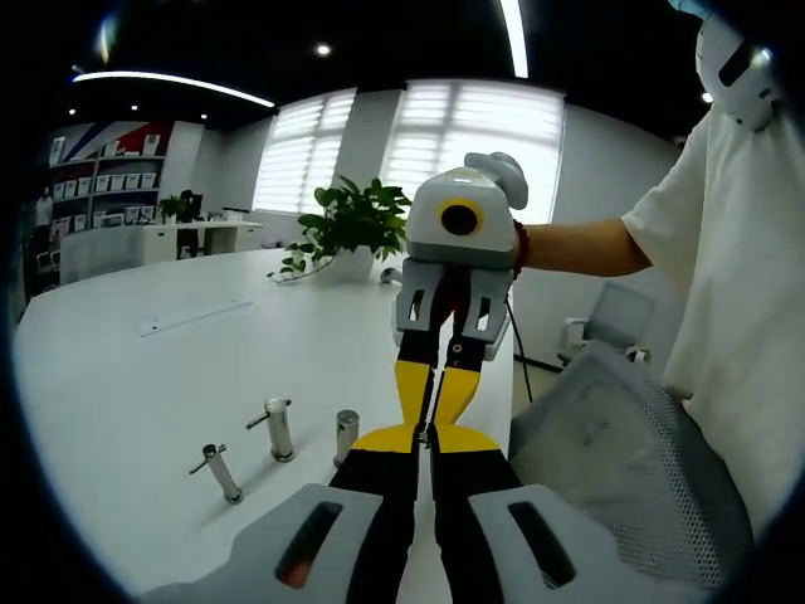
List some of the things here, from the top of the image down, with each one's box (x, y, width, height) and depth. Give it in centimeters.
1. white window blind: [382, 81, 182, 142]; 227.8 cm
2. white window blind: [253, 89, 103, 124]; 293.2 cm
3. green potted plant: [279, 176, 132, 106]; 80.1 cm
4. gray mesh chair: [558, 282, 97, 83]; 150.5 cm
5. metal cylinder pin: [247, 399, 47, 64]; 18.0 cm
6. metal cylinder pin: [333, 409, 27, 59]; 19.6 cm

